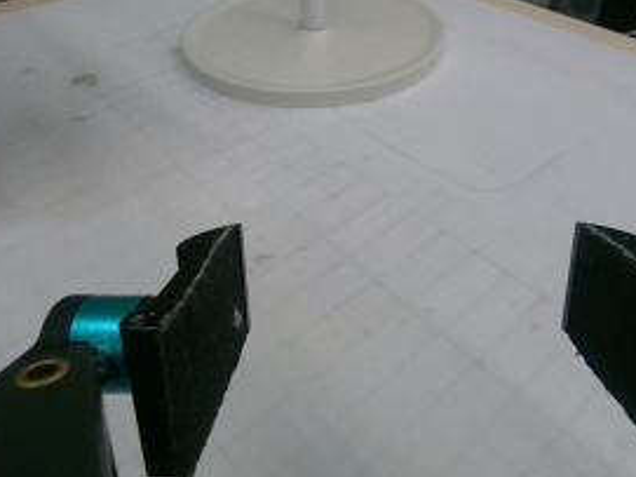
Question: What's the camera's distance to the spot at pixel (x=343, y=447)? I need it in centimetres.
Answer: 18 cm

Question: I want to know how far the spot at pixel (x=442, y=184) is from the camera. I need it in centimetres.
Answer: 28 cm

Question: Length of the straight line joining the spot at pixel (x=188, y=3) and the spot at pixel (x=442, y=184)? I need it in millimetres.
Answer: 342 mm

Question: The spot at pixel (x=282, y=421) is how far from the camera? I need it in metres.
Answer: 0.19 m

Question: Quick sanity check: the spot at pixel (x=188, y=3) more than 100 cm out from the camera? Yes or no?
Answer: no

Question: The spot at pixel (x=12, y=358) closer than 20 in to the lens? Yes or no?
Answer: yes

